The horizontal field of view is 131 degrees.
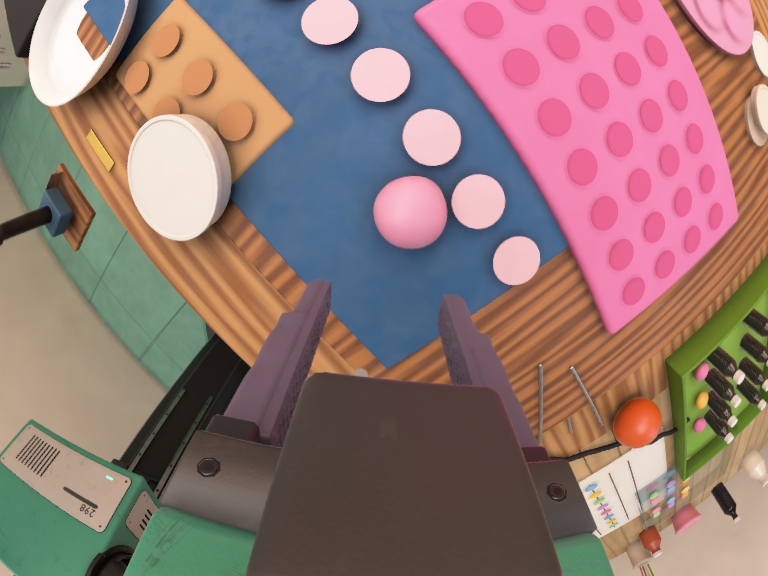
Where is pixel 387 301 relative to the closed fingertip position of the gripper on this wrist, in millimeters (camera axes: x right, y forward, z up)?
(3, 240, -9)

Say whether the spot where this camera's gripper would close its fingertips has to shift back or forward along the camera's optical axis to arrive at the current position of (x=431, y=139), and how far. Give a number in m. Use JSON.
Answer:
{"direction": "forward", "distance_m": 0.150}

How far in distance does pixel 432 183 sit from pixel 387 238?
7.3 centimetres

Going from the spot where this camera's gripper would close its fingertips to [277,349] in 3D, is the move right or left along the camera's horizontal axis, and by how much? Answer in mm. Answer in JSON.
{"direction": "left", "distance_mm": 36}

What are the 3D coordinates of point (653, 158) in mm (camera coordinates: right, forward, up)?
(344, 309, 165)

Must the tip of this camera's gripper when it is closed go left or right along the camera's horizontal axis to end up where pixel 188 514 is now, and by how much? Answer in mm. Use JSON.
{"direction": "left", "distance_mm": 33}

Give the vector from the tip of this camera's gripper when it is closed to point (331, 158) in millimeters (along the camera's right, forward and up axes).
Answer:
(-58, 174, 147)

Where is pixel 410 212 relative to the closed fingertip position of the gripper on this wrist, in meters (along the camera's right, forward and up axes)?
(0.025, 0.149, 0.080)

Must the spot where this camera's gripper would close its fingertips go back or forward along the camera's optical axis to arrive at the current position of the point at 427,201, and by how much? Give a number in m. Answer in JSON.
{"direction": "forward", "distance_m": 0.151}

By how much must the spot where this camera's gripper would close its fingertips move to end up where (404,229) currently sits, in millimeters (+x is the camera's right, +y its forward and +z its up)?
(19, 155, 64)

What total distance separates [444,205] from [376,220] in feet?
0.235

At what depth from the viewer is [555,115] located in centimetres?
30.0

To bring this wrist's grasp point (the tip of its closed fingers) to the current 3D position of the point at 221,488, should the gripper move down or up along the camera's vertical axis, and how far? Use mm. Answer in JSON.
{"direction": "down", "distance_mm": 28}

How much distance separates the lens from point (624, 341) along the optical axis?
17.19 inches

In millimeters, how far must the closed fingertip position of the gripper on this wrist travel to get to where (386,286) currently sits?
233

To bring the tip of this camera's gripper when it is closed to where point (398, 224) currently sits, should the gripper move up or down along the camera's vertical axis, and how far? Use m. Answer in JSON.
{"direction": "up", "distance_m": 0.069}

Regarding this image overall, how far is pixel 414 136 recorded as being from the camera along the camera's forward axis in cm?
31.8

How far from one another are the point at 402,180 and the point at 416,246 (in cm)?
7.0

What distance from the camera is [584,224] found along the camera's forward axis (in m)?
0.350

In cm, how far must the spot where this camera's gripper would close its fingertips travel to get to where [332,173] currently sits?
23.1
